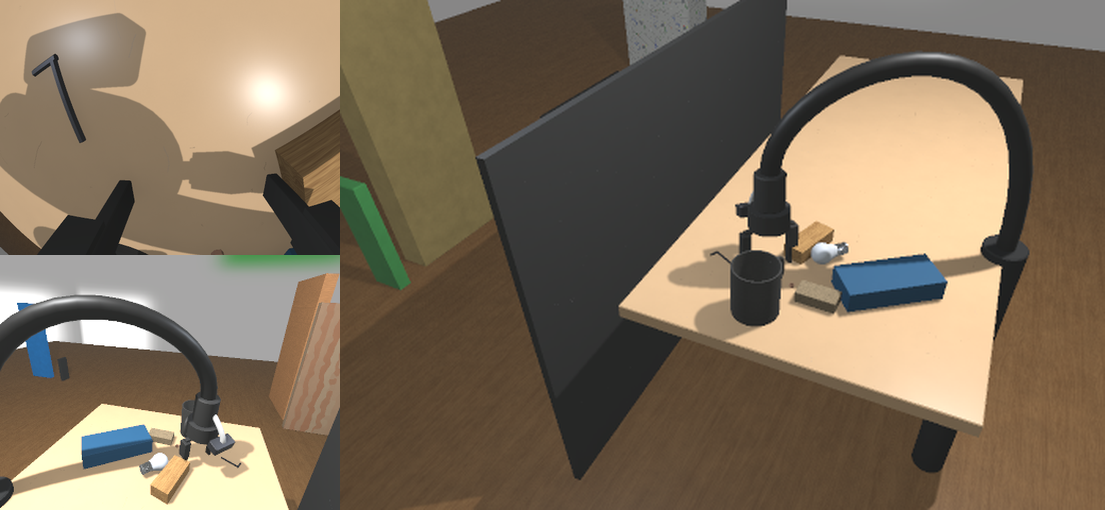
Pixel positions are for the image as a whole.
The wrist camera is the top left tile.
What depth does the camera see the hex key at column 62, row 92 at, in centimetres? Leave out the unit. 8.5
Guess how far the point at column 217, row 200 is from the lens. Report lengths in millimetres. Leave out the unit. 104
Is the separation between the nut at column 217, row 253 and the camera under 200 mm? yes
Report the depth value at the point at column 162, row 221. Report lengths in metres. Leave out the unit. 0.112
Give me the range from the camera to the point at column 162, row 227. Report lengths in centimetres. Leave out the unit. 11.4
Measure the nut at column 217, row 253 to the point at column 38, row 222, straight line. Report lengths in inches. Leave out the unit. 6.9
